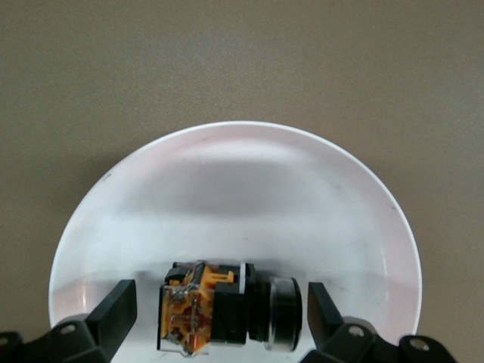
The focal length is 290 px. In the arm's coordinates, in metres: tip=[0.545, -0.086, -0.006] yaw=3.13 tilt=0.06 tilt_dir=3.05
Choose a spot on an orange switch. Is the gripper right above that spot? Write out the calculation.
Orange switch: at (227, 314)
Spot straight below the gripper: (224, 289)
Error right in the image ≈ 0.001 m
Error up in the image ≈ 0.003 m
Image right, in the arm's axes = (cos(yaw), sin(yaw)) = (cos(3.13), sin(3.13)) = (-1.000, 0.012)
Image up, in the arm's axes = (-sin(yaw), cos(yaw)) = (-0.012, -1.000)
Move = error right × image right + error up × image up = 0.001 × (-1.000, 0.012) + 0.003 × (-0.012, -1.000) = (-0.001, -0.003) m
Target = tip + move = (0.545, -0.086) + (-0.001, -0.003) = (0.544, -0.089) m
Distance to move = √((-0.001)² + (-0.003)²) = 0.003 m
Lined up (within 0.02 m)? 0.003 < 0.02, so yes
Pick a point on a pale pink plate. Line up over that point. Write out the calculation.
Pale pink plate: at (242, 197)
Spot straight below the gripper: (224, 289)
Error right in the image ≈ 0.010 m
Error up in the image ≈ 0.053 m
Image right, in the arm's axes = (cos(yaw), sin(yaw)) = (cos(3.13), sin(3.13)) = (-1.000, 0.012)
Image up, in the arm's axes = (-sin(yaw), cos(yaw)) = (-0.012, -1.000)
Move = error right × image right + error up × image up = 0.010 × (-1.000, 0.012) + 0.053 × (-0.012, -1.000) = (-0.011, -0.053) m
Target = tip + move = (0.545, -0.086) + (-0.011, -0.053) = (0.534, -0.139) m
Distance to move = √((-0.011)² + (-0.053)²) = 0.054 m
Lined up already (within 0.02 m)? 0.054 ≥ 0.02, so no
